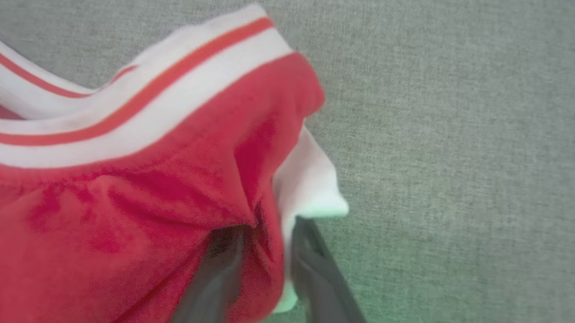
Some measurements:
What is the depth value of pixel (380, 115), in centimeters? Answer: 13.0 centimeters.
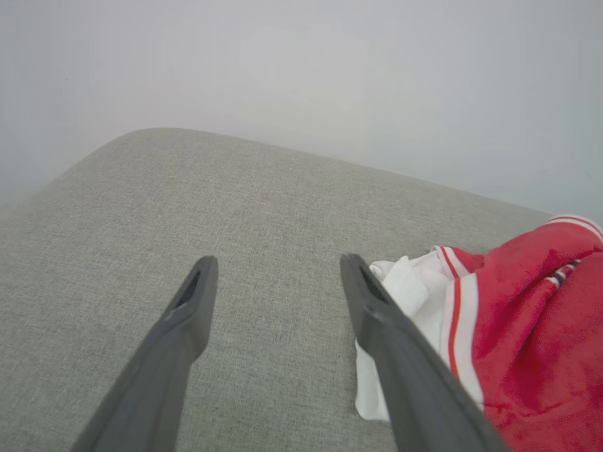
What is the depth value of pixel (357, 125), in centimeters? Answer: 53.3 centimeters.
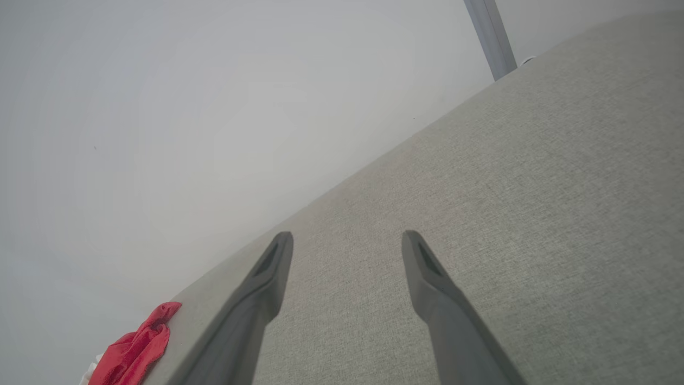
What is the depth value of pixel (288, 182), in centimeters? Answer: 64.4 centimeters.
